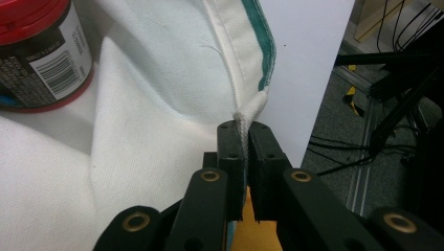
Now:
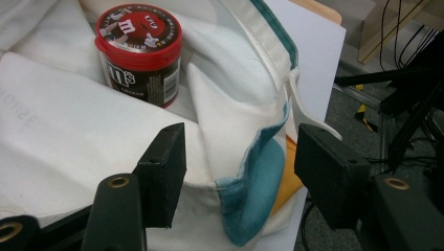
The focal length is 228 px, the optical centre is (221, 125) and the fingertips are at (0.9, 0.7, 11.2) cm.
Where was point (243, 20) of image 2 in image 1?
out of view
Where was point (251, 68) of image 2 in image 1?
[204, 62]
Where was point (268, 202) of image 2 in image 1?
out of view
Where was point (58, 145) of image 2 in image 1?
out of view
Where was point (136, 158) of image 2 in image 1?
out of view
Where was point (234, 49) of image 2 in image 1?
[180, 25]
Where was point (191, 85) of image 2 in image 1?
[99, 77]
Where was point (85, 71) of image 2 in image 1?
out of view
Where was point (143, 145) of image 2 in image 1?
out of view
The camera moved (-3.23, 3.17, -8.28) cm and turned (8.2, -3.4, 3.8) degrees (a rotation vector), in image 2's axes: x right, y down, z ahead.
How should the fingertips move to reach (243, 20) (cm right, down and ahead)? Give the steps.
Match in image 1: out of view, so can't triangulate
Depth ≈ 22.0 cm
Right of the camera = (x − centre x) × depth / focal length = (243 − 221) × 22.0 / 228 = 2.1 cm
Down from the camera = (y − centre y) × depth / focal length = (20 − 125) × 22.0 / 228 = -10.1 cm
From the fingertips = (right, down, depth) − fingertips = (2.1, -10.1, 22.0) − (0.9, 0.7, 11.2) = (1.2, -10.8, 10.8) cm
Would closing now pinch that exact spot? no
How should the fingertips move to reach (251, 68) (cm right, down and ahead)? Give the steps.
Match in image 1: (204, 62)
Lens distortion: small
Corrected for the turn = (204, 62) rotated by (-8.2, 3.4, -3.8) degrees = (215, 97)
Shift in x = 215 − 251 = -36 px
Pixels from centre = 215 − 221 = -6 px
Depth = (focal length × move right − pixels from centre × move ahead) / shift = (228 × (-3.23) − (-6) × (-8.28)) / (-36) = (-736.44 − 49.68) / (-36) = -786.12 / (-36) = 21.8 cm
Right of the camera = (x − centre x) × depth / focal length = (251 − 221) × 21.8 / 228 = 2.9 cm
Down from the camera = (y − centre y) × depth / focal length = (68 − 125) × 21.8 / 228 = -5.5 cm
From the fingertips = (right, down, depth) − fingertips = (2.9, -5.5, 21.8) − (0.9, 0.7, 11.2) = (2.0, -6.2, 10.6) cm
Would closing now pinch that exact spot? no
